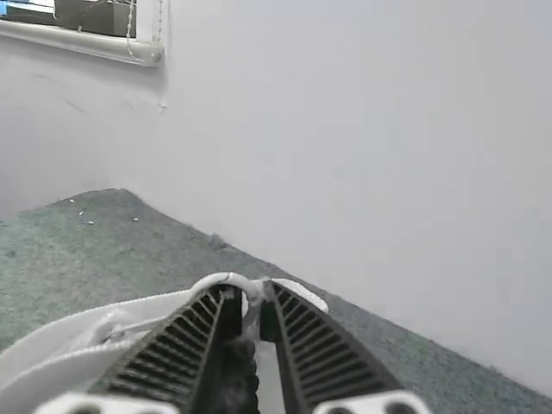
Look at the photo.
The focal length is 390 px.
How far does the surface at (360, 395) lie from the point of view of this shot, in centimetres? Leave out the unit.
8.3

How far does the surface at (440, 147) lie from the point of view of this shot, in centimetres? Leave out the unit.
42.9

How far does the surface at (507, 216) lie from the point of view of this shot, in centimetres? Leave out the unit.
41.4

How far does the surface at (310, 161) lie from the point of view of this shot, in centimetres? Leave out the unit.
51.4

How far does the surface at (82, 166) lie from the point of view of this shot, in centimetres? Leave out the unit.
76.0

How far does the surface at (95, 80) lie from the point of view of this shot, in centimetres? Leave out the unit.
67.6

